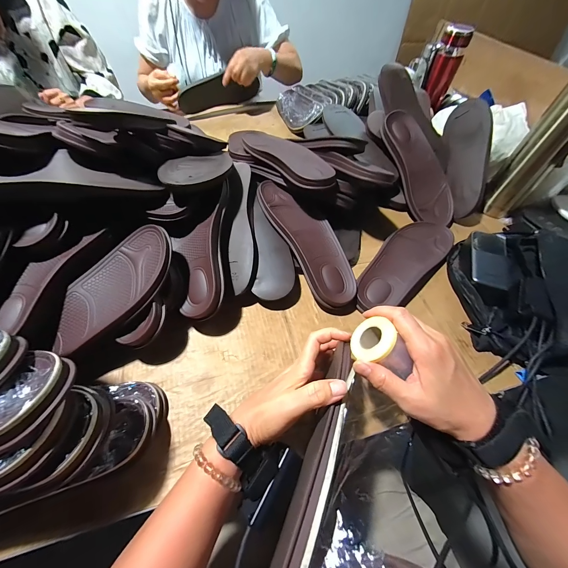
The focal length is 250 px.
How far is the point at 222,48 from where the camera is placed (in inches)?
32.95

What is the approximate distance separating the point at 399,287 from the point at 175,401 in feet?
1.239

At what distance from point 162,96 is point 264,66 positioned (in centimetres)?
32.5

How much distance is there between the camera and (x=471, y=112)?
0.533 m

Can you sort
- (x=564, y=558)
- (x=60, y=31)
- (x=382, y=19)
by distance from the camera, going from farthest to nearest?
1. (x=382, y=19)
2. (x=60, y=31)
3. (x=564, y=558)

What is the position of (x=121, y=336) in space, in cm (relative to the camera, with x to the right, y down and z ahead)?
(-20.7, 6.7, 32.0)

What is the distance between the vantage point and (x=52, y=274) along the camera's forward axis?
1.056 ft

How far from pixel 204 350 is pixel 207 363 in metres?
0.019

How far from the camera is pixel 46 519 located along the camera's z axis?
28.7 centimetres

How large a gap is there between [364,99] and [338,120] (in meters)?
0.207

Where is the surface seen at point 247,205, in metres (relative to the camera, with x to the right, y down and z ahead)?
(-0.063, -0.134, 0.431)

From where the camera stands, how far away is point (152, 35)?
82.7cm

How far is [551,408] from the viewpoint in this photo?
102.5 centimetres

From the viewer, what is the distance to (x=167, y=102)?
76.4cm

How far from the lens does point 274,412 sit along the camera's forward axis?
0.232 meters

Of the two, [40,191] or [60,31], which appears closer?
[40,191]

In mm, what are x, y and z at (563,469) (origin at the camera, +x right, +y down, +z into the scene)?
(1046, 695, 942)

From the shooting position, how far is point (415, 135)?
1.771 ft

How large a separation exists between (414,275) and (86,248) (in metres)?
0.513

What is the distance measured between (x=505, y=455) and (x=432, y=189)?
497 mm

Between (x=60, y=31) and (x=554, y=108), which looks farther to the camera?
(x=60, y=31)

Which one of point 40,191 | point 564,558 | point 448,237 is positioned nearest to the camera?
point 564,558
